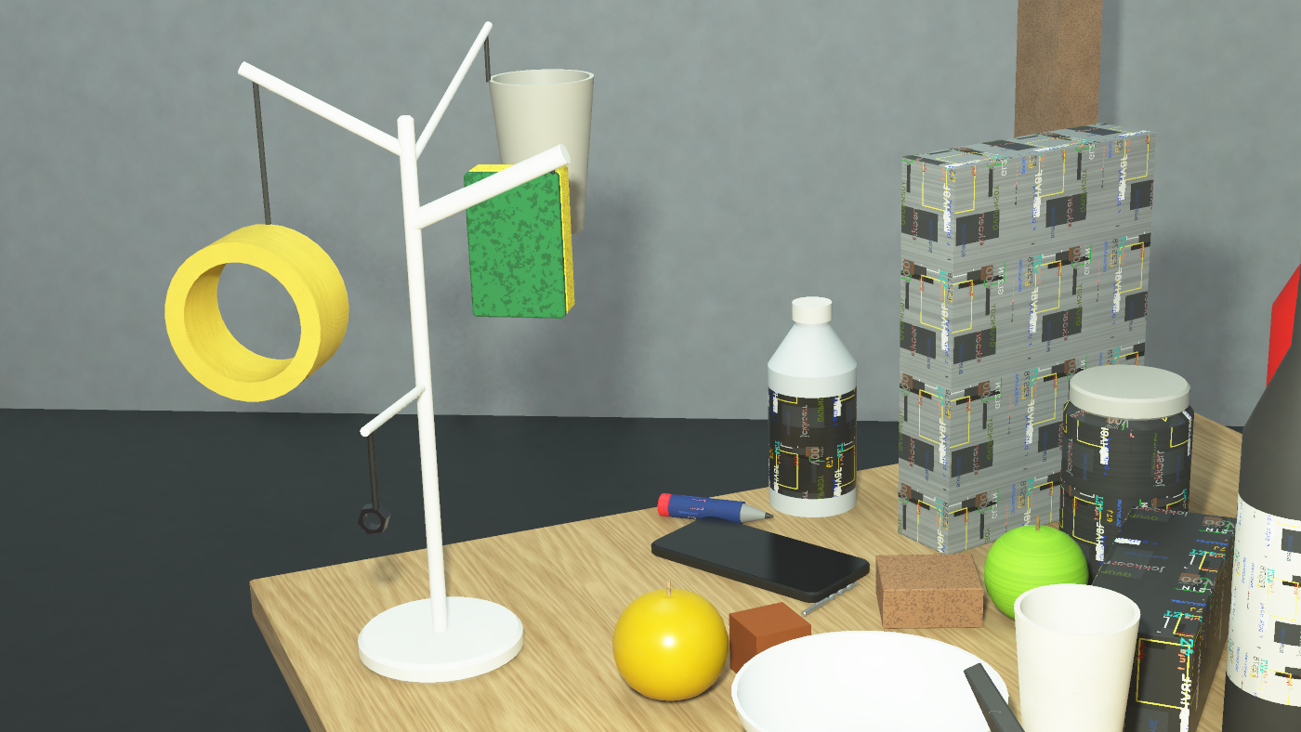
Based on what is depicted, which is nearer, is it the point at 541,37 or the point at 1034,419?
the point at 1034,419

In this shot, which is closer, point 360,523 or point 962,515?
point 360,523

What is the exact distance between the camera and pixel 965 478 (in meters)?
1.345

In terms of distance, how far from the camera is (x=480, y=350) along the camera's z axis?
407.5cm

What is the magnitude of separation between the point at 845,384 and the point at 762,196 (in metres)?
2.511

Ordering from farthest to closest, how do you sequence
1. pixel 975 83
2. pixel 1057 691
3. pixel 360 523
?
pixel 975 83 → pixel 360 523 → pixel 1057 691

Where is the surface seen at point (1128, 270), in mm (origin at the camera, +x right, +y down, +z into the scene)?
(353, -70, 1388)

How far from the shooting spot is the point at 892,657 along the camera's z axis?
113.8 centimetres

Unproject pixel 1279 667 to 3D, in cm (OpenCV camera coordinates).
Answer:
(34.8, 16.7, 104.1)

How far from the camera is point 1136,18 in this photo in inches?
145.22

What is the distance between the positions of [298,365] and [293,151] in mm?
2942

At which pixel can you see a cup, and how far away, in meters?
(546, 123), 1.281 meters

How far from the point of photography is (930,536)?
4.480 ft

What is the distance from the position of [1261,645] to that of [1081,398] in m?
0.257

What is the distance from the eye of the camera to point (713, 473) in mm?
3737

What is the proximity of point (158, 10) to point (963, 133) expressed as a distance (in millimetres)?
1692

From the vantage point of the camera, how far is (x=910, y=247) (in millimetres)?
1323

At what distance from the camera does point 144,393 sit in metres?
4.209
